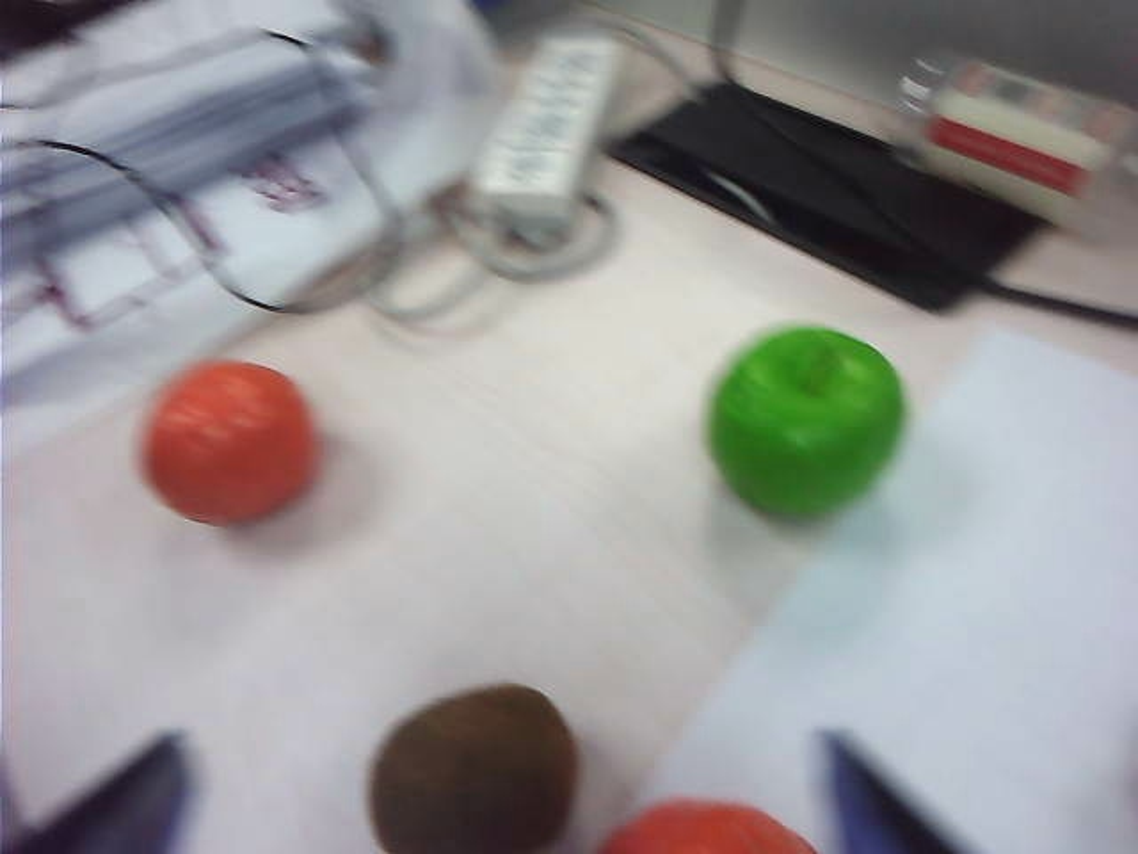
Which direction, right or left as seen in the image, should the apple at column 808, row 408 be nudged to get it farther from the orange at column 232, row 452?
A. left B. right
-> B.
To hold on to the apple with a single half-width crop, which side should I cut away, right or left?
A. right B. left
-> B.
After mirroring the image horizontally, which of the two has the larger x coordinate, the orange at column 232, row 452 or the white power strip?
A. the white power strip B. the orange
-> B.
